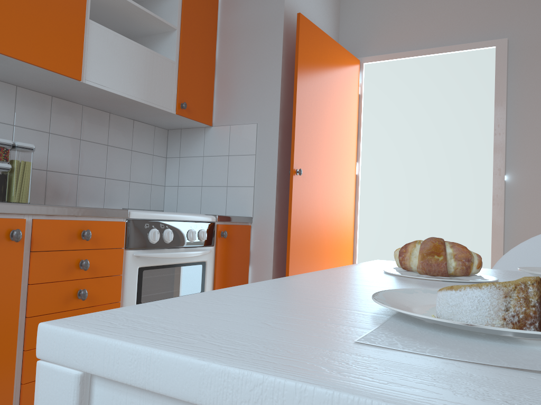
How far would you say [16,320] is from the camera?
1.45m

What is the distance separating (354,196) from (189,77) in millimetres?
1419

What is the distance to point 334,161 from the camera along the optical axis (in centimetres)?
303

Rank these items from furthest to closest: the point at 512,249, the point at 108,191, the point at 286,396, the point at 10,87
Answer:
the point at 108,191
the point at 10,87
the point at 512,249
the point at 286,396

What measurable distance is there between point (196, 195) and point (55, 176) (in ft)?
2.82

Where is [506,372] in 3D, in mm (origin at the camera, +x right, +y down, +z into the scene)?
(131, 92, 244)

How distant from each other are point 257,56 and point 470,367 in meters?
2.69

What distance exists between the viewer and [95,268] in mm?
1716

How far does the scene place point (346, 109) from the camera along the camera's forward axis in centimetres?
317

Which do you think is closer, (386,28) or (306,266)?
(306,266)

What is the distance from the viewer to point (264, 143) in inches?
107

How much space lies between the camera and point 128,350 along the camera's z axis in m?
0.27

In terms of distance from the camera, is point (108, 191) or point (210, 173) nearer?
point (108, 191)

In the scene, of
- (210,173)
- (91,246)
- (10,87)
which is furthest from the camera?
(210,173)

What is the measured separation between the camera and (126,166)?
2751mm

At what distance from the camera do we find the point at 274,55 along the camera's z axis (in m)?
2.71

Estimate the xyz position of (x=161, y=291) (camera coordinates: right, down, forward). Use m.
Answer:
(-0.41, 0.41, 2.04)

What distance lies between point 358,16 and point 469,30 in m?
0.78

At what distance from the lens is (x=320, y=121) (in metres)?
2.86

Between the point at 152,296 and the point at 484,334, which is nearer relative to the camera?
the point at 484,334

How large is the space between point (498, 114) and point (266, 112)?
1462 mm

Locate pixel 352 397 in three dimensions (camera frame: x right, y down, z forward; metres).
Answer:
(0.04, 0.09, 0.20)

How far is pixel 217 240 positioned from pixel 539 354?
7.09ft
